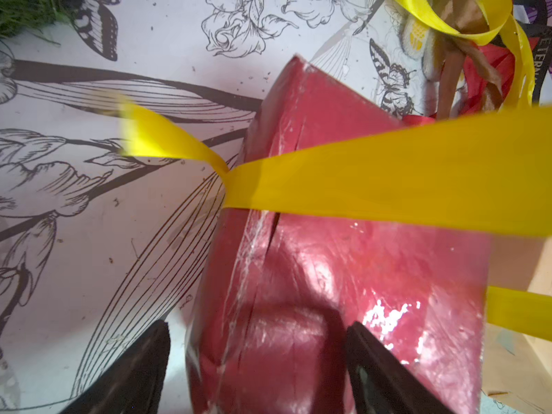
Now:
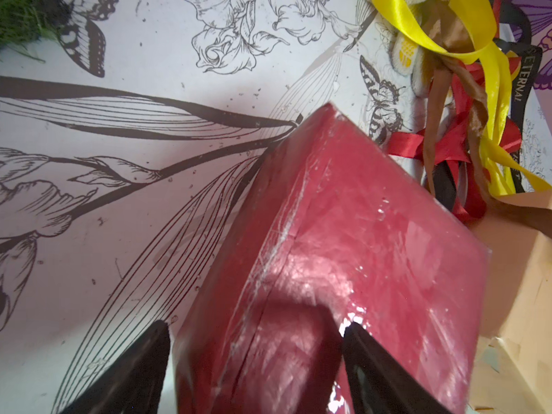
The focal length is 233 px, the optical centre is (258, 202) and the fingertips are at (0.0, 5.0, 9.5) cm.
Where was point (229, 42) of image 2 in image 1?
[238, 25]
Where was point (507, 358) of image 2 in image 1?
[523, 340]
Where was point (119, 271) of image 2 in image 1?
[135, 250]
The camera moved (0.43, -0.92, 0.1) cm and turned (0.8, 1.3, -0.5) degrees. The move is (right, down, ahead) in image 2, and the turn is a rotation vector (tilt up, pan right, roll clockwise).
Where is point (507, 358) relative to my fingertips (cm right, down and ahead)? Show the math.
Match in image 1: (523, 340)
Lens distortion: small
With the camera's turn undone = (523, 340) rotated by (-0.8, -1.3, 0.5) degrees = (512, 343)
Shift in y = 343 - 358 = -15 px
Pixels from centre = 343 - 202 = 141 px
Depth = (focal length * move down - pixels from centre * move ahead) / shift = (233 * (-0.92) - 141 * 0.1) / (-15) = (-214.36 - 14.1) / (-15) = -228.46 / (-15) = 15.2 cm
Right of the camera: about 16.4 cm
Down from the camera: about 9.6 cm
Offset = (right, down, depth) - fingertips = (16.4, 9.6, 15.2) - (0.0, 5.0, 9.5) = (16.4, 4.6, 5.7) cm
If I closed now, would that point be between the fingertips? no
